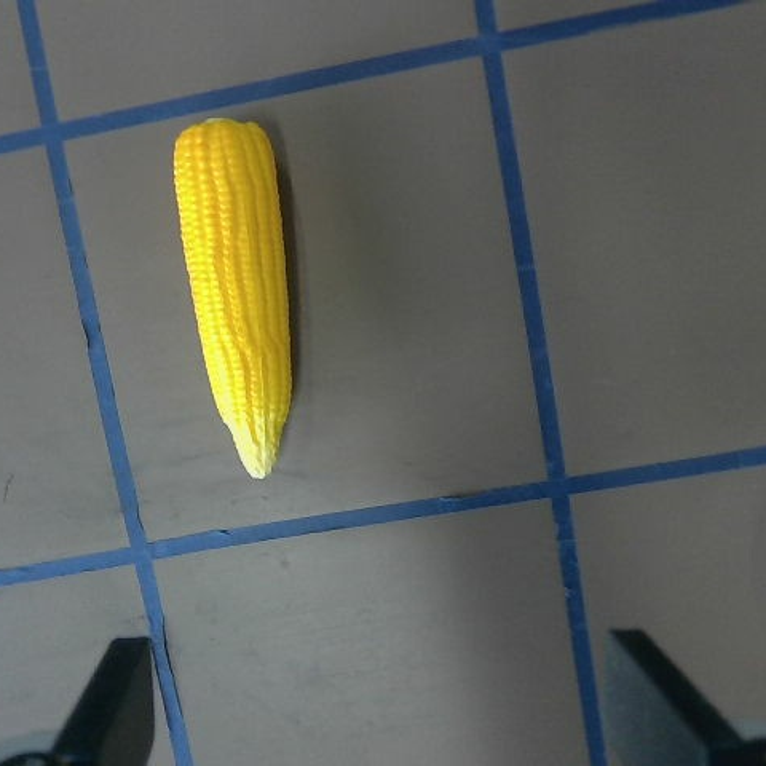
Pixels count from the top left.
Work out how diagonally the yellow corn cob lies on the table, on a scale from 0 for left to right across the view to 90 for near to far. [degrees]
85
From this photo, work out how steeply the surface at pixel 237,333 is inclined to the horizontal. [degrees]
6
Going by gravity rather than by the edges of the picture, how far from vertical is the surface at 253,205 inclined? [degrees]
52
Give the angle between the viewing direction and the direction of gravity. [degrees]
7
